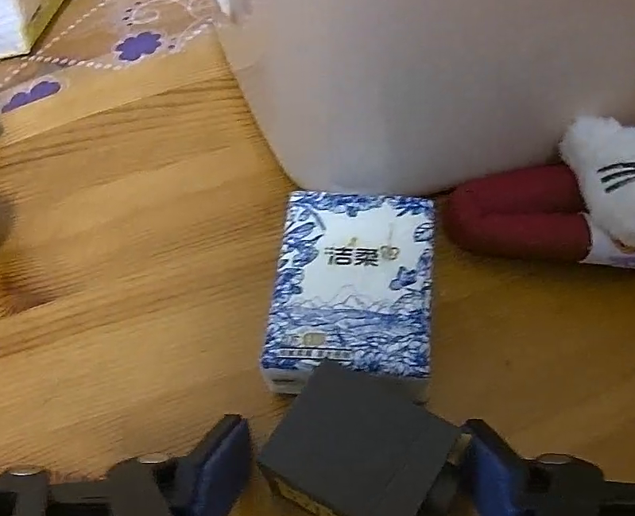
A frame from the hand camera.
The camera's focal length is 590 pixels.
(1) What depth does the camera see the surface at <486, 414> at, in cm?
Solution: Somewhere near 16.9 cm.
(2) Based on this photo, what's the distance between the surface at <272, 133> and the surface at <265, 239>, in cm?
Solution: I'd say 3.7 cm.
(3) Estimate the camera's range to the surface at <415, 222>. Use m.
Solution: I'd estimate 0.185 m.
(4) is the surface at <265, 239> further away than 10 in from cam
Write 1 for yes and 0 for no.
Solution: 0
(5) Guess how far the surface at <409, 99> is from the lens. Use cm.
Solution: I'd say 16.4 cm.
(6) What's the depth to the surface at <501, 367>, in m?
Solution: The camera is 0.178 m from the surface at <501, 367>.
